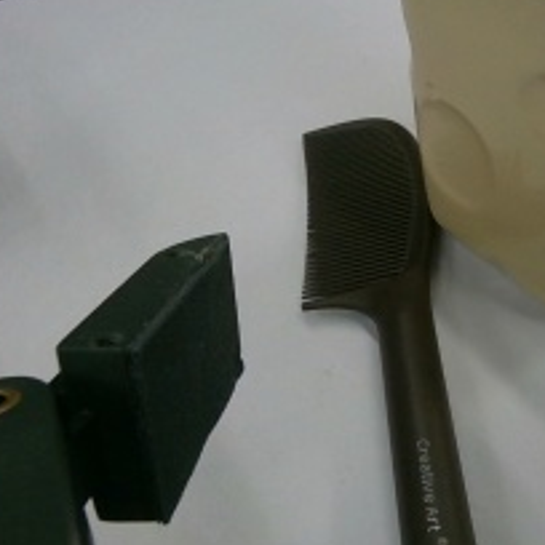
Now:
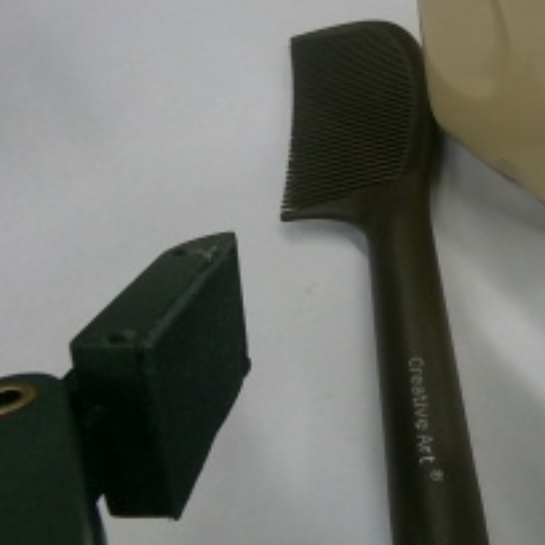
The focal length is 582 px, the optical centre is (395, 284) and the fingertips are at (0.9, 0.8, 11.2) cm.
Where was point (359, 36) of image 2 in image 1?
[364, 133]
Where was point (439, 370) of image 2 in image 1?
[442, 449]
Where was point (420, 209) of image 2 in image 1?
[423, 299]
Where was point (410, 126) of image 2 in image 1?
[411, 222]
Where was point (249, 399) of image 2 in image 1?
[278, 473]
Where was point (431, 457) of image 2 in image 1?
[437, 526]
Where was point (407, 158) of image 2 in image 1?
[410, 252]
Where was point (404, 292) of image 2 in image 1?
[411, 379]
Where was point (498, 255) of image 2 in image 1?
[491, 340]
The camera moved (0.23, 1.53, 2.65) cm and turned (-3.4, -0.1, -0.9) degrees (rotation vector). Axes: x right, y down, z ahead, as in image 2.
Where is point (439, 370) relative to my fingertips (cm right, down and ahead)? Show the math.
In image 1: (442, 449)
Lens distortion: small
Without the rotation = (442, 449) rotated by (3.4, 0.1, 0.9) degrees = (440, 413)
Parallax in y = 413 - 370 = 43 px
Pixels from centre = 413 - 284 = 129 px
Depth = (focal length * move down - pixels from centre * move ahead) / parallax = (582 * 1.53 - 129 * 2.65) / 43 = (890.46 - 341.85) / 43 = 548.61 / 43 = 12.8 cm
Right of the camera = (x - centre x) * depth / focal length = (439 - 395) * 12.8 / 582 = 1.0 cm
Down from the camera = (y - centre y) * depth / focal length = (370 - 284) * 12.8 / 582 = 1.9 cm
Offset = (right, down, depth) - fingertips = (1.0, 1.9, 12.8) - (0.9, 0.8, 11.2) = (0.1, 1.1, 1.6) cm
Between the fingers? maybe
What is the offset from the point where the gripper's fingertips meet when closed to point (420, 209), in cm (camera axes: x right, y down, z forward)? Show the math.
In image 1: (423, 299)
Lens distortion: small
Without the rotation = (423, 299) rotated by (3.4, 0.1, 0.9) degrees = (424, 265)
Parallax in y = 265 - 209 = 56 px
Pixels from centre = 265 - 284 = -19 px
Depth = (focal length * move down - pixels from centre * move ahead) / parallax = (582 * 1.53 - (-19) * 2.65) / 56 = (890.46 - (-50.35)) / 56 = 940.81 / 56 = 16.8 cm
Right of the camera = (x - centre x) * depth / focal length = (420 - 395) * 16.8 / 582 = 0.7 cm
Down from the camera = (y - centre y) * depth / focal length = (209 - 284) * 16.8 / 582 = -2.2 cm
Offset = (right, down, depth) - fingertips = (0.7, -2.2, 16.8) - (0.9, 0.8, 11.2) = (-0.2, -3.0, 5.6) cm
Between the fingers? no
